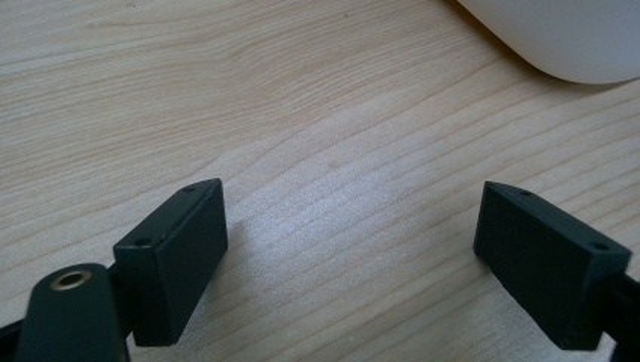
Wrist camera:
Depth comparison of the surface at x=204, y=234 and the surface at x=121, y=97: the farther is the surface at x=121, y=97.
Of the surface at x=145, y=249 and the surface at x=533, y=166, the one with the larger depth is the surface at x=533, y=166.
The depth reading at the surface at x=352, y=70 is fourteen centimetres.
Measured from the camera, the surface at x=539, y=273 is six centimetres away.
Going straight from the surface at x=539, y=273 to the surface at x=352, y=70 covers ten centimetres.
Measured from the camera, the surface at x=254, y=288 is nine centimetres away.
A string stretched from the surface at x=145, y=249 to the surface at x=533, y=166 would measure twelve centimetres.
